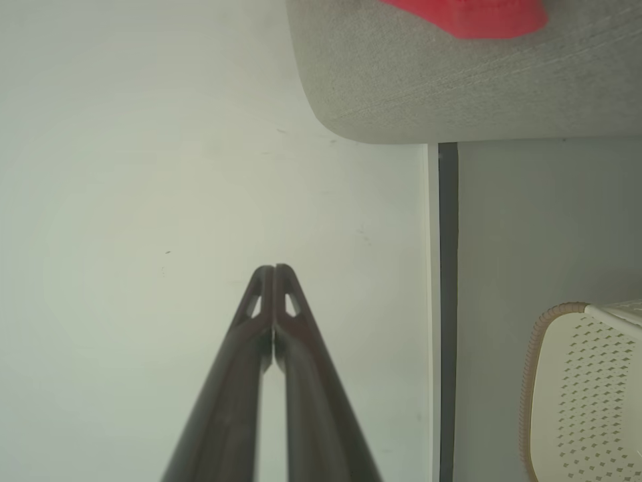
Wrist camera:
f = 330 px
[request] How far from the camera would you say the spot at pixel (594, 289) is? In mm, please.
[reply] 448 millimetres.
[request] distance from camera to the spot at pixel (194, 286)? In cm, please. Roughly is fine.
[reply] That's 61 centimetres.
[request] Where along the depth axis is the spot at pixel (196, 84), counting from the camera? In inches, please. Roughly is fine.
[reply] Roughly 22 inches.
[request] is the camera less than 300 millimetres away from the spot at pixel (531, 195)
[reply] No
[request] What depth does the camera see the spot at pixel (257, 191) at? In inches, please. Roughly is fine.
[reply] It's 24 inches away.
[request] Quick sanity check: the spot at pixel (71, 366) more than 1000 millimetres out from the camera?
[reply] No
